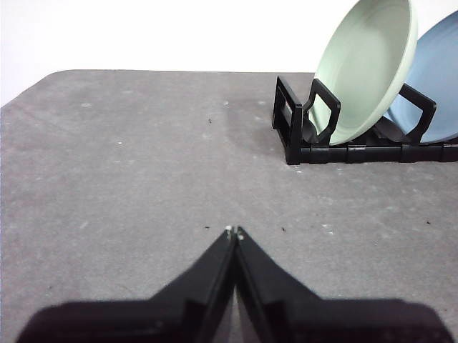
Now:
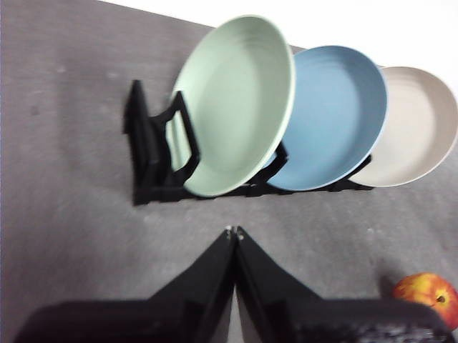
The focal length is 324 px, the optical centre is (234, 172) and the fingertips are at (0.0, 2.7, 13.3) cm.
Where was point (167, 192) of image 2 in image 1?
[314, 152]
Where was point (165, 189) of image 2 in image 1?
[313, 149]
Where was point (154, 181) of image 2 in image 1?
[301, 141]
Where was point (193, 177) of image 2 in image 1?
[337, 134]
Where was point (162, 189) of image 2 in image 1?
[310, 149]
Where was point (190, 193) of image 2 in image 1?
[337, 153]
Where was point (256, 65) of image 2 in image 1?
[381, 29]
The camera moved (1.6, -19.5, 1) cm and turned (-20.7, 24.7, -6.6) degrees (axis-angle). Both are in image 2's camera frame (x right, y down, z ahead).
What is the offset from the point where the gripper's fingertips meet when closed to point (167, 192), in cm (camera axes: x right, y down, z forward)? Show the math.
Same point in image 1: (314, 152)
Lens distortion: small
With the camera's turn undone = (314, 152) rotated by (20.7, -24.7, 6.6) degrees = (181, 28)
Shift in y = 28 - 192 = -164 px
Pixels from centre = 28 - 172 = -144 px
Depth = (focal length · move down - pixels from centre · move ahead) / shift = (324 · (-19.5) - (-144) · 1) / (-164) = (-6318 - (-144)) / (-164) = -6174 / (-164) = 37.6 cm
Right of the camera = (x - centre x) · depth / focal length = (167 - 234) · 37.6 / 324 = -7.8 cm
Down from the camera = (y - centre y) · depth / focal length = (192 - 172) · 37.6 / 324 = 2.3 cm
From the fingertips = (right, down, depth) - fingertips = (-7.8, 2.3, 37.6) - (0.0, 2.7, 13.3) = (-7.8, -0.4, 24.3) cm
Between the fingers? no
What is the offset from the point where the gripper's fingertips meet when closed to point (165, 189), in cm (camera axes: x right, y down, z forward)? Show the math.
Same point in image 1: (313, 149)
Lens distortion: small
With the camera's turn undone = (313, 149) rotated by (20.7, -24.7, 6.6) degrees = (180, 24)
Shift in y = 24 - 189 = -165 px
Pixels from centre = 24 - 172 = -148 px
Depth = (focal length · move down - pixels from centre · move ahead) / shift = (324 · (-19.5) - (-148) · 1) / (-165) = (-6318 - (-148)) / (-165) = -6170 / (-165) = 37.4 cm
Right of the camera = (x - centre x) · depth / focal length = (165 - 234) · 37.4 / 324 = -8.0 cm
Down from the camera = (y - centre y) · depth / focal length = (189 - 172) · 37.4 / 324 = 2.0 cm
From the fingertips = (right, down, depth) - fingertips = (-8.0, 2.0, 37.4) - (0.0, 2.7, 13.3) = (-8.0, -0.7, 24.1) cm
Between the fingers? no
